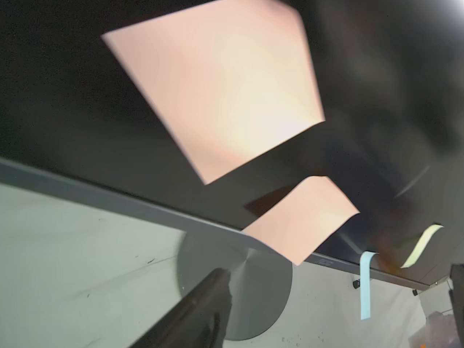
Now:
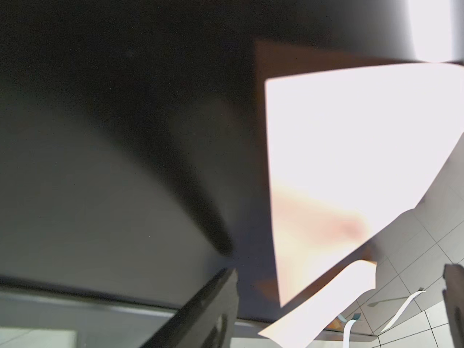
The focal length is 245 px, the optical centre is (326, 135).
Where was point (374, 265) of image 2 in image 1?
[334, 183]
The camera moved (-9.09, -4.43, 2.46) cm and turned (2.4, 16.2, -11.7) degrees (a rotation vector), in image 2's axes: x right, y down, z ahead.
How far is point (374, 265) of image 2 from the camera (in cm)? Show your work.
Same point in image 1: (334, 183)
Lens distortion: small, but non-square pixels can throw off triangulation
Depth by eye ≈ 17.0 cm
